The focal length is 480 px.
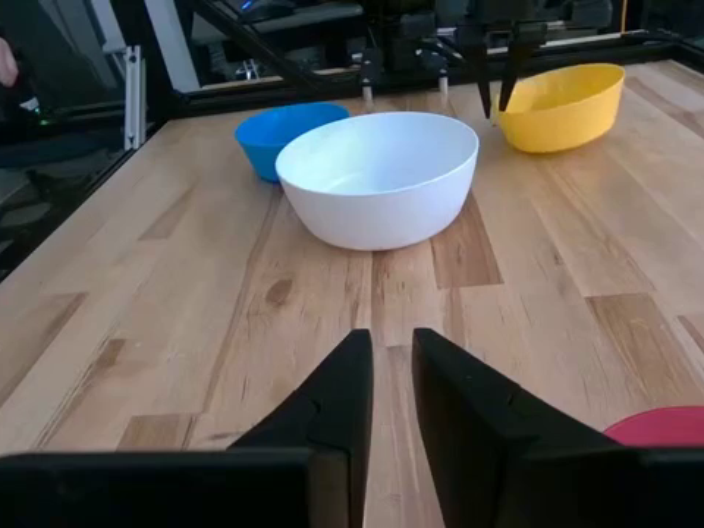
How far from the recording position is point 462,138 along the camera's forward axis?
373 mm

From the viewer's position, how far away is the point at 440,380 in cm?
8.2

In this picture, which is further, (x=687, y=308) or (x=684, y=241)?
(x=684, y=241)

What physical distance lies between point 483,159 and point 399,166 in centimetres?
9.4

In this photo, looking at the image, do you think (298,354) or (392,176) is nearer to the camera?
(298,354)

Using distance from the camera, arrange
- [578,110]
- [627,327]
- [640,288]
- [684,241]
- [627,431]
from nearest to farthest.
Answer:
[627,431], [627,327], [640,288], [684,241], [578,110]

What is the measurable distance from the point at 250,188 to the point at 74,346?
22.9 cm

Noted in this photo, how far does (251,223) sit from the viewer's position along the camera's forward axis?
1.384 feet

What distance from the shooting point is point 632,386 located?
0.775 ft

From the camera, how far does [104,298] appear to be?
35.7 centimetres

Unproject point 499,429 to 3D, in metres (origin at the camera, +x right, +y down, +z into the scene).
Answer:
(0.019, 0.022, 0.062)

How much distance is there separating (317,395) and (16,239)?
47.7cm

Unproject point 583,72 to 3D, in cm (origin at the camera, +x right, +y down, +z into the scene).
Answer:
(22.9, -19.0, 47.0)

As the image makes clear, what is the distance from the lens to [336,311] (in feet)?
1.023

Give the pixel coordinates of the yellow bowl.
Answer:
[563,107]

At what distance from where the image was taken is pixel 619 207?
366 millimetres

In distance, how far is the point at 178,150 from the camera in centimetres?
60.7

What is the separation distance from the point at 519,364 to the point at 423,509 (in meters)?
0.096
